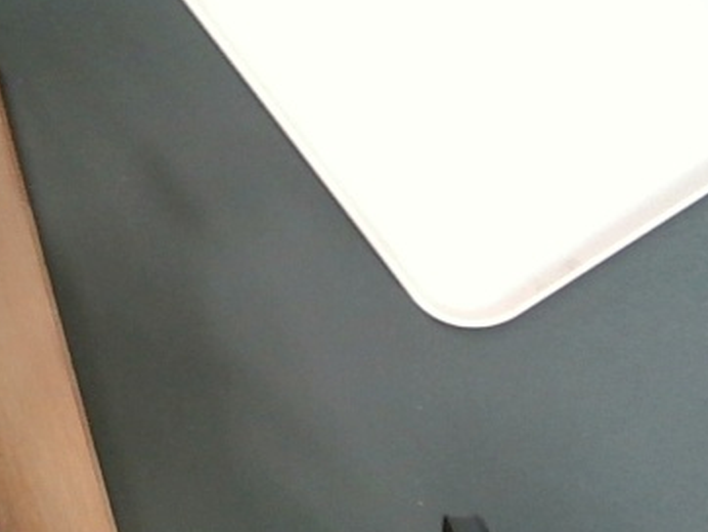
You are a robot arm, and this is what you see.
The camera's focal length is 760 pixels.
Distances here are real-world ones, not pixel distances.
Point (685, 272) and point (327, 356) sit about 17.2cm from each other.
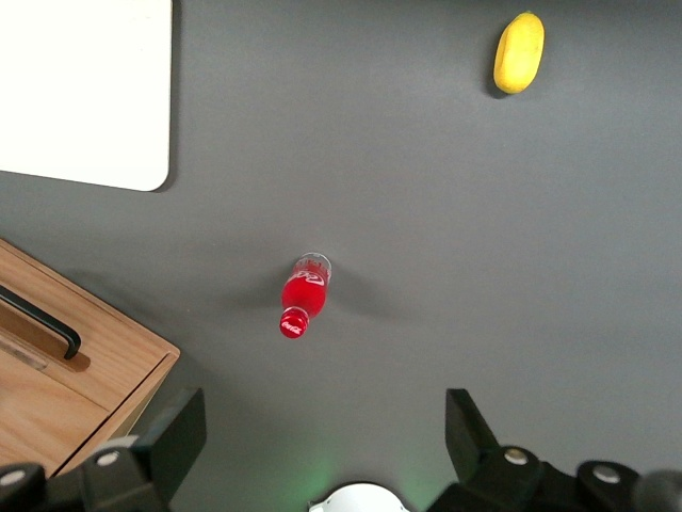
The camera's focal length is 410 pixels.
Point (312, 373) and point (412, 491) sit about 29.2cm from each other.
